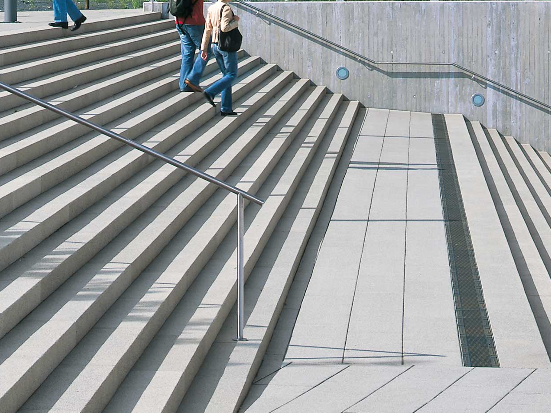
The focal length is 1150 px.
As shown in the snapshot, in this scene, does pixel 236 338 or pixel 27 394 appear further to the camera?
pixel 236 338

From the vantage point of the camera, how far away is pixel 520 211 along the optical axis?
1379cm

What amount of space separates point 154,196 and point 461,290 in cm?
260

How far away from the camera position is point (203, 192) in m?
10.1

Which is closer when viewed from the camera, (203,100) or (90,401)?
(90,401)

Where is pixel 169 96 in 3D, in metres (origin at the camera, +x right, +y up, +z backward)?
(-1.28, 1.33, -13.86)

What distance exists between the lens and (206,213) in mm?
9855

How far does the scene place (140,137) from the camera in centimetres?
1144

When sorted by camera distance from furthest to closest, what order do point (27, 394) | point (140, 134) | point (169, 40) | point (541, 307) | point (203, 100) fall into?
point (169, 40)
point (203, 100)
point (140, 134)
point (541, 307)
point (27, 394)

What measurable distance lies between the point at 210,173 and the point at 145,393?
5.53 metres

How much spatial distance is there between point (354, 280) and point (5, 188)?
10.6 ft

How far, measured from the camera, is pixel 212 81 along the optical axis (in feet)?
52.2

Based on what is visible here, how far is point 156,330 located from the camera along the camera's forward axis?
22.8 feet

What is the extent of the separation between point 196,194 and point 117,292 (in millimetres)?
2922

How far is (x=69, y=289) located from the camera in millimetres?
6758

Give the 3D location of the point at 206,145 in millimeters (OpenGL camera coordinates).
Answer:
(-721, 638, -12039)

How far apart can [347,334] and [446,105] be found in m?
14.3

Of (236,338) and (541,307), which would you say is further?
(541,307)

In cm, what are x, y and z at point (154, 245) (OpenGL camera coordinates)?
(-85, -28, -812)

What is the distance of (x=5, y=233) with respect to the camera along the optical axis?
22.6 feet

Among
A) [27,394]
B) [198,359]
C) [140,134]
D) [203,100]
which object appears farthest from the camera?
[203,100]

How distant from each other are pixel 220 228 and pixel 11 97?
2.21 metres

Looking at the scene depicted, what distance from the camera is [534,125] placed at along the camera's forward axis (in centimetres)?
2199
